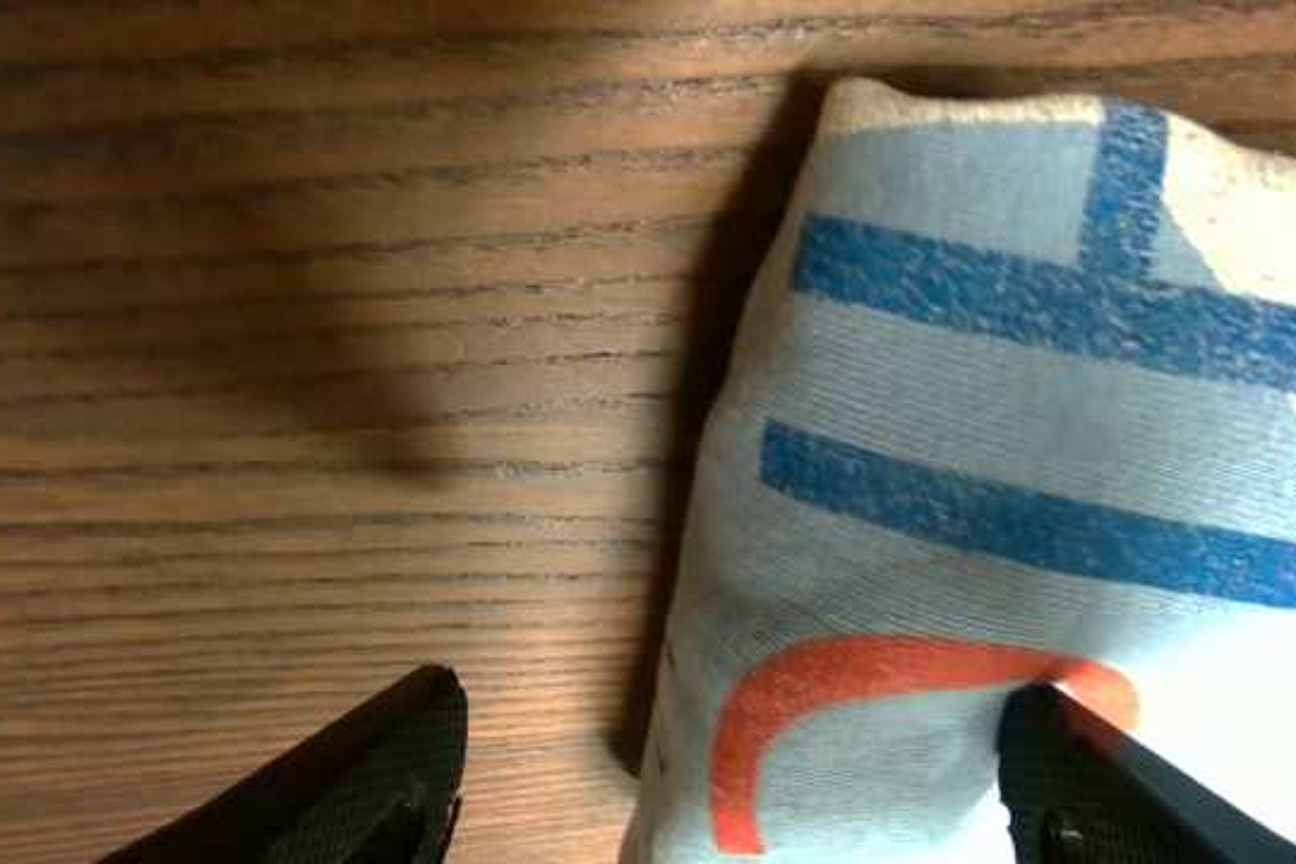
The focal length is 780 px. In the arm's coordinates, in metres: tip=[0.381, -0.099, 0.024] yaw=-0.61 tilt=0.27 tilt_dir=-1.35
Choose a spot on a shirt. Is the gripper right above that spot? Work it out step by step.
Shirt: at (1050, 409)
Where the gripper would land: (730, 700)
Gap right in the image: about 0.035 m
Gap up in the image: about 0.037 m
Image right, in the arm's axes = (cos(yaw), sin(yaw)) = (cos(-0.61), sin(-0.61)) = (0.820, -0.573)
Image up, in the arm's axes = (-sin(yaw), cos(yaw)) = (0.573, 0.820)
Move = gap right * image right + gap up * image up = 0.035 * (0.820, -0.573) + 0.037 * (0.573, 0.820) = (0.050, 0.010) m
Goal = tip + move = (0.381, -0.099) + (0.050, 0.010) = (0.431, -0.089) m
Length of the move = sqrt(0.050^2 + 0.010^2) = 0.051 m
Lined up (within 0.02 m)? 0.051 >= 0.02, so no
